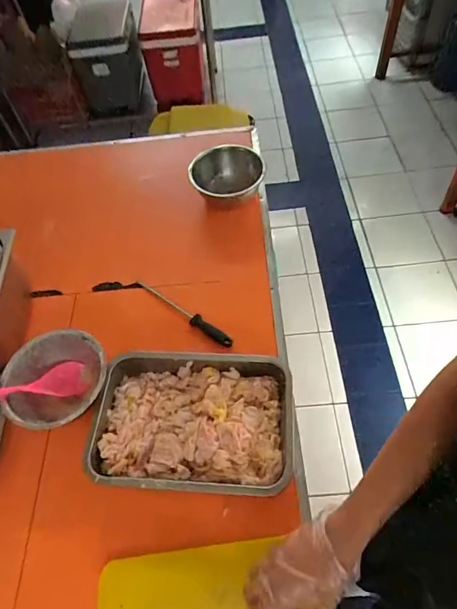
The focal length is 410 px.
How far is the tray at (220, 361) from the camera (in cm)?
65.3
